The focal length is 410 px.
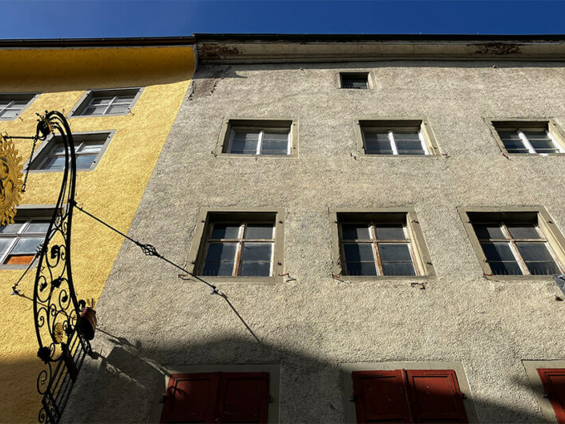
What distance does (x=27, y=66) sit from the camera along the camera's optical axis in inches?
472

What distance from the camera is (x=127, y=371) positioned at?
4.90 meters

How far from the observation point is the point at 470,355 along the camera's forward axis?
15.7ft

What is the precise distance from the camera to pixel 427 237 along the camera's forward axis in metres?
6.28

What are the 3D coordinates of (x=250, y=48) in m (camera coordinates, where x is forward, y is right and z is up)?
(11.54, -0.88, 4.54)

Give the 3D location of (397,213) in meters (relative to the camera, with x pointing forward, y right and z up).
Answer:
(6.78, 1.91, -0.03)

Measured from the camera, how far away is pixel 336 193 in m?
7.14

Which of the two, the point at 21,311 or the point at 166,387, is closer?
the point at 166,387

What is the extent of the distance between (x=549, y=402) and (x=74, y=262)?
637 cm

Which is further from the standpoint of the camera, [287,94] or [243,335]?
[287,94]

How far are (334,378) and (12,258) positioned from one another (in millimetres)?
5364

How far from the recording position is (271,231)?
22.4 feet

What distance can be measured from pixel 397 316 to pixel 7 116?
10.8m

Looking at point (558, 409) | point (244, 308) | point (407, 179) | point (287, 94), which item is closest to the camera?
point (558, 409)

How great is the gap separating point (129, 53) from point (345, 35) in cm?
603

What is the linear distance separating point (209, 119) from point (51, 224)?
16.9 feet

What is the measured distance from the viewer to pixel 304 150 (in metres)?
8.18

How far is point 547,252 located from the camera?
6269 millimetres

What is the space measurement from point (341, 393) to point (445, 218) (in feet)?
11.2

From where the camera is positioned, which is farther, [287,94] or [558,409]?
[287,94]

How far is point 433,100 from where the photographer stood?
954 centimetres

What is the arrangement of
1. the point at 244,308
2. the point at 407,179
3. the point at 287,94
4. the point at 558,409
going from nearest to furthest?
the point at 558,409 < the point at 244,308 < the point at 407,179 < the point at 287,94

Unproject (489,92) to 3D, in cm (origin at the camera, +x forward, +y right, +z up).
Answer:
(975, 496, 287)
